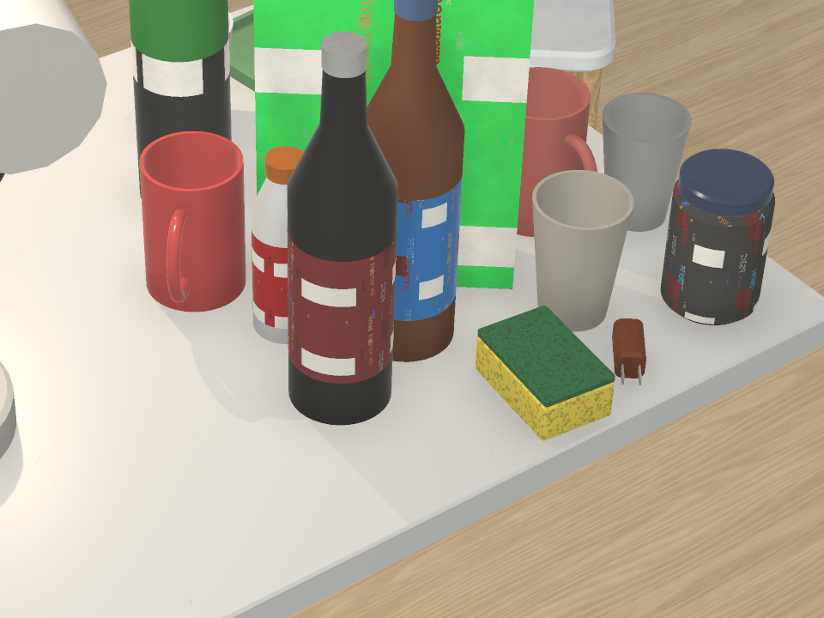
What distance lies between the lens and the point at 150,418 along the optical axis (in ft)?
5.282

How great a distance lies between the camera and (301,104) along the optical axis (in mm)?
1634

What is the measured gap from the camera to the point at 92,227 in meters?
1.785

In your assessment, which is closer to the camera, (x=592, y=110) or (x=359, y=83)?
(x=359, y=83)

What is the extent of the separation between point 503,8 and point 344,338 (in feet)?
0.855

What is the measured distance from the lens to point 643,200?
70.00 inches

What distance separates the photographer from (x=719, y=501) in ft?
9.364

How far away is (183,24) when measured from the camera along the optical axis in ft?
5.519

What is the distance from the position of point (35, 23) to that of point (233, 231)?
0.350 meters

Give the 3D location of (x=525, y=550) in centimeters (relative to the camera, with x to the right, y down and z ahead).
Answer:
(14.2, 30.2, 277.5)

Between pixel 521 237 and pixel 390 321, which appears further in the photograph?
pixel 521 237

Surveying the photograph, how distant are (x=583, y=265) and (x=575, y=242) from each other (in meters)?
0.024

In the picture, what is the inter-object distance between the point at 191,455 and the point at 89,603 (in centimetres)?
15.6

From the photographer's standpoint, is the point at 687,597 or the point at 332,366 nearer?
the point at 332,366

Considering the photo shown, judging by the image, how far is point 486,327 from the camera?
5.382 feet

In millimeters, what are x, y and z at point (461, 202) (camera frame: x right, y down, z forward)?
(37, -81, 1687)

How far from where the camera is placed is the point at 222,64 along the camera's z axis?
1729 millimetres
